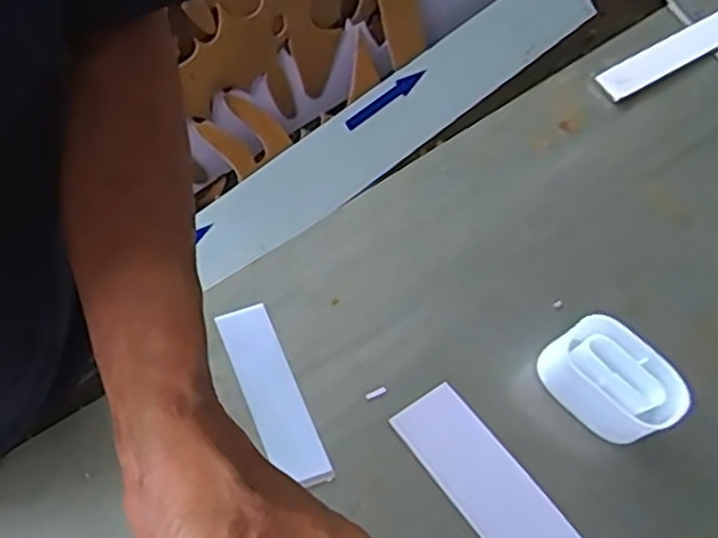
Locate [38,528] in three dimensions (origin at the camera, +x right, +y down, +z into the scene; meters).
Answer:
(-0.203, 0.166, 0.427)

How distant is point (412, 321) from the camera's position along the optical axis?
1.875ft

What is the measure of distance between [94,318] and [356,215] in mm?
326

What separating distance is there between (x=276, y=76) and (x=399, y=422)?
3.437 feet

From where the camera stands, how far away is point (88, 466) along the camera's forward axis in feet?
1.504

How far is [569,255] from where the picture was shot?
626 mm

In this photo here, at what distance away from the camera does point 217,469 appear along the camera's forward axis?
0.803 feet

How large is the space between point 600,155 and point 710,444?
0.247 meters

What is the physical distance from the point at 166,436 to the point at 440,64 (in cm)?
149.0

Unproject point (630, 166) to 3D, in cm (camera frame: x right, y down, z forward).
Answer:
(21.1, -8.0, 69.0)

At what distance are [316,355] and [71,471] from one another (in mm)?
194

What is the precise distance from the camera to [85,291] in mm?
305

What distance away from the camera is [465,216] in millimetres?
629

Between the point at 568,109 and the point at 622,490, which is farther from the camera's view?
the point at 568,109

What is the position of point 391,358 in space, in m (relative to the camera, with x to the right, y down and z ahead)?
(0.019, 0.066, 0.550)

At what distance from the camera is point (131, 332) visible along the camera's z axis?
0.281m

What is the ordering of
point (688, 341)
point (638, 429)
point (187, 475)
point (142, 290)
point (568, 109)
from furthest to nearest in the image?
point (568, 109) > point (688, 341) > point (638, 429) > point (142, 290) > point (187, 475)

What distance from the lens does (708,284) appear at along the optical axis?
64.5cm

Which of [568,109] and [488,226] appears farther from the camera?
[568,109]

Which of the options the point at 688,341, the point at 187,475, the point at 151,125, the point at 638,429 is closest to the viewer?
the point at 187,475

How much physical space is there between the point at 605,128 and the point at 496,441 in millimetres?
304

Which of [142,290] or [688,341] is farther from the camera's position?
[688,341]

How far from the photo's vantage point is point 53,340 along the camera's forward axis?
363mm
